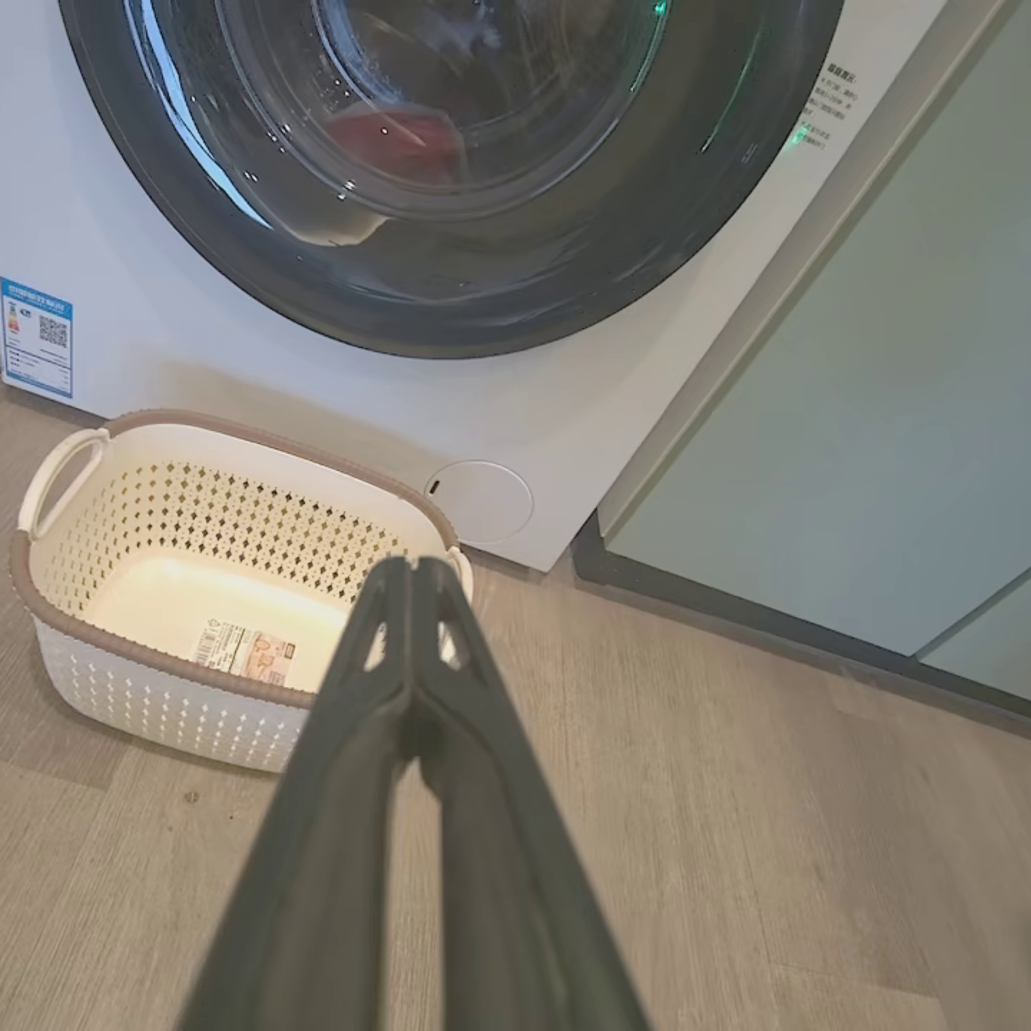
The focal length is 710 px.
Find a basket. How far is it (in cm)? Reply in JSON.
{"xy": [191, 563], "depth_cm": 66.4}
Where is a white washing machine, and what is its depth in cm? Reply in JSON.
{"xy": [388, 224], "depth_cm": 53.6}
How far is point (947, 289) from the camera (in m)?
0.539
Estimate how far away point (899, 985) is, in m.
0.610
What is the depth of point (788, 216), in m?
0.513
